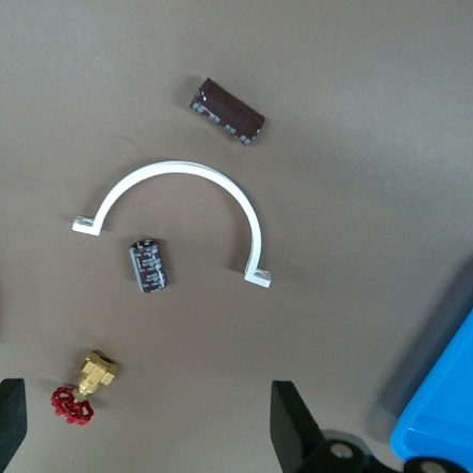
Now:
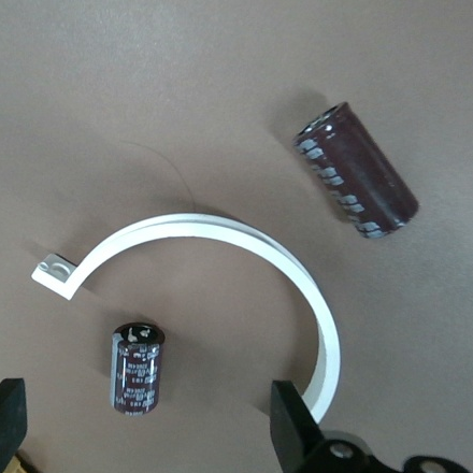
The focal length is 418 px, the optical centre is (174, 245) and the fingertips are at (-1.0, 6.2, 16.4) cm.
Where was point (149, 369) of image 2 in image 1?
[155, 260]
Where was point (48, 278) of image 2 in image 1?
[82, 227]
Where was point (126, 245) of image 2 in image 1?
[119, 194]
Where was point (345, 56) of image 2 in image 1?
[202, 52]
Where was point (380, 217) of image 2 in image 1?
[245, 131]
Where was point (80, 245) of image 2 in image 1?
[93, 205]
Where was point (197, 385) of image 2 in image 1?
[188, 266]
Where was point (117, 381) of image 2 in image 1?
[140, 274]
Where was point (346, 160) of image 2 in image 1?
[218, 108]
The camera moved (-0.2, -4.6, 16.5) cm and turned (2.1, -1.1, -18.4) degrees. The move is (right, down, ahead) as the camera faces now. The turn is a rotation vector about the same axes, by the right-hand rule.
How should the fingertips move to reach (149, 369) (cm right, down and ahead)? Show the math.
In image 1: (155, 260)
Lens distortion: small
Corrected for the turn = (155, 260) rotated by (-2.1, 1.1, 18.4) degrees = (157, 270)
Disparity in y = 270 − 369 = -99 px
Pixels from centre = 270 − 245 = 25 px
Depth = (focal length × move down − pixels from centre × move ahead) ÷ disparity = (418 × (-4.6) − 25 × 16.5) ÷ (-99) = (-1922.8 − 412.5) ÷ (-99) = -2335.3 ÷ (-99) = 23.6 cm
Right of the camera = (x − centre x) × depth ÷ focal length = (149 − 174) × 23.6 ÷ 418 = -1.4 cm
Down from the camera = (y − centre y) × depth ÷ focal length = (369 − 245) × 23.6 ÷ 418 = 7.0 cm
From the fingertips = (right, down, depth) − fingertips = (-1.4, 7.0, 23.6) − (-1.0, 6.2, 16.4) = (-0.4, 0.8, 7.2) cm
If I closed now, would that point be between the fingertips? no
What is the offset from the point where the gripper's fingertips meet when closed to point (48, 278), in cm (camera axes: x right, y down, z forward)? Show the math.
In image 1: (82, 227)
Lens distortion: small
Corrected for the turn = (82, 227) rotated by (-2.1, 1.1, 18.4) degrees = (98, 215)
Disparity in y = 215 − 278 = -63 px
Pixels from centre = 215 − 245 = -30 px
Depth = (focal length × move down − pixels from centre × move ahead) ÷ disparity = (418 × (-4.6) − (-30) × 16.5) ÷ (-63) = (-1922.8 − (-495)) ÷ (-63) = -1427.8 ÷ (-63) = 22.7 cm
Right of the camera = (x − centre x) × depth ÷ focal length = (48 − 174) × 22.7 ÷ 418 = -6.8 cm
Down from the camera = (y − centre y) × depth ÷ focal length = (278 − 245) × 22.7 ÷ 418 = 1.8 cm
From the fingertips = (right, down, depth) − fingertips = (-6.8, 1.8, 22.7) − (-1.0, 6.2, 16.4) = (-5.8, -4.4, 6.3) cm
If I closed now, would that point be between the fingertips? no
